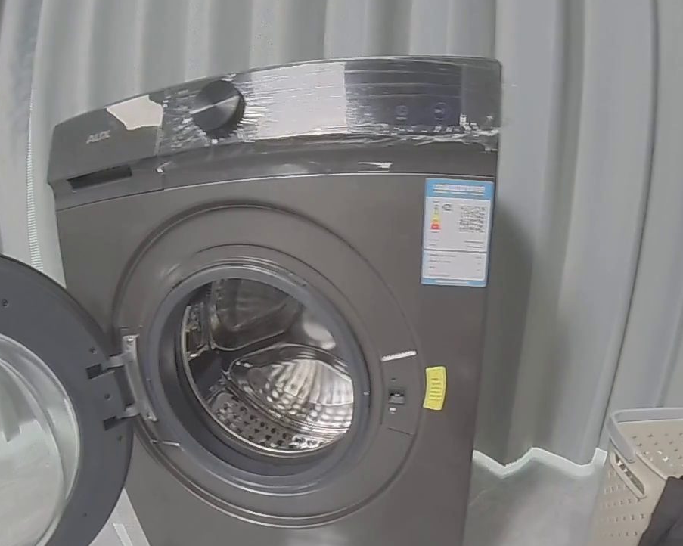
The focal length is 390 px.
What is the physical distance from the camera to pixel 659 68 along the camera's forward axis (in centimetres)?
73.3

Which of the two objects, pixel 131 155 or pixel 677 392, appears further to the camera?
pixel 677 392

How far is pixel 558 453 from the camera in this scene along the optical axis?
937mm

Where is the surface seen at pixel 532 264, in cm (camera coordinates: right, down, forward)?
(43.4, -3.6, 85.1)

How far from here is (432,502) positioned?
45.1cm

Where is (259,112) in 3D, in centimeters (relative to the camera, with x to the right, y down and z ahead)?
(-9.1, -17.4, 43.2)

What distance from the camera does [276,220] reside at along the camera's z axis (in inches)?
17.99

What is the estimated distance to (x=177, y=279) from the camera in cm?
49.9

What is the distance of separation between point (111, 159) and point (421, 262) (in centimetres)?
40.3

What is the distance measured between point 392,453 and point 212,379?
46.4 centimetres

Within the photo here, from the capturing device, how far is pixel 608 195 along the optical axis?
2.698 ft

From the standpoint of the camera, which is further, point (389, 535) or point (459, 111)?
point (389, 535)

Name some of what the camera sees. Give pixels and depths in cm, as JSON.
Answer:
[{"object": "cream laundry basket", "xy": [673, 457], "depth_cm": 54.9}, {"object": "grey front-loading washing machine", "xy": [308, 335], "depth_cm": 77.8}, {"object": "drum", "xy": [270, 379], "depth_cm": 82.6}]

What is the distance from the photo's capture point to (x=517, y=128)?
86.4 centimetres

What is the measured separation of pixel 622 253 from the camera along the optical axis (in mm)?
799

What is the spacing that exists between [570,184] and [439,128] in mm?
683

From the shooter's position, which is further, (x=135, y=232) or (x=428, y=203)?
(x=135, y=232)

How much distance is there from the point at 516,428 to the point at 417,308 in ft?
2.368
